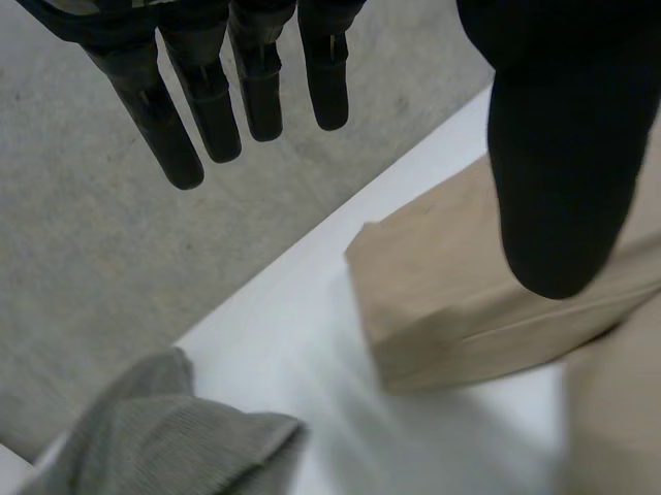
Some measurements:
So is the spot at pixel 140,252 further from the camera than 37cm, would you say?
Yes
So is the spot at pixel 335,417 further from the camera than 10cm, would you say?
Yes
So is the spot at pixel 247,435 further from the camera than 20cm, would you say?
Yes
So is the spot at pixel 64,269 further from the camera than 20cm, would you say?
Yes
